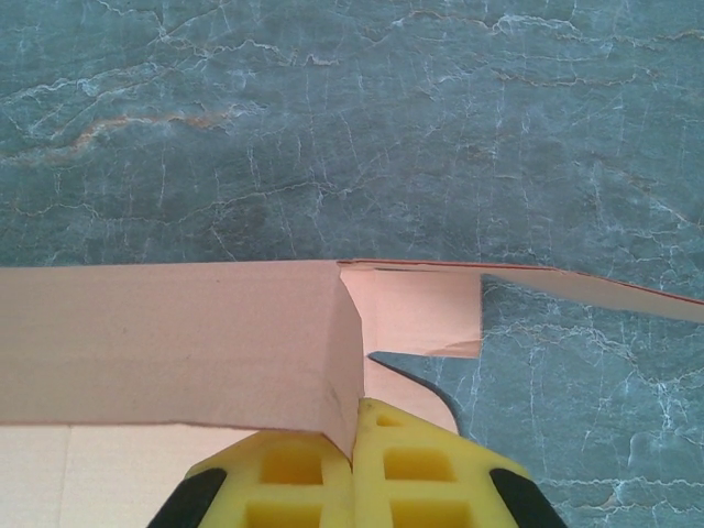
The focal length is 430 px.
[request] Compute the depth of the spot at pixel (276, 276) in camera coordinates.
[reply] 3.5 inches
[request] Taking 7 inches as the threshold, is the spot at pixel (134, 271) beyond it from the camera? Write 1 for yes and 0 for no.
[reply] 0
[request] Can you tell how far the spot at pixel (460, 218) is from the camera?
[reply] 7.8 inches
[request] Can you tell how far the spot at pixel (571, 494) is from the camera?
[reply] 6.9 inches
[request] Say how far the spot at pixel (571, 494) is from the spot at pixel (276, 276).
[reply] 6.5 inches
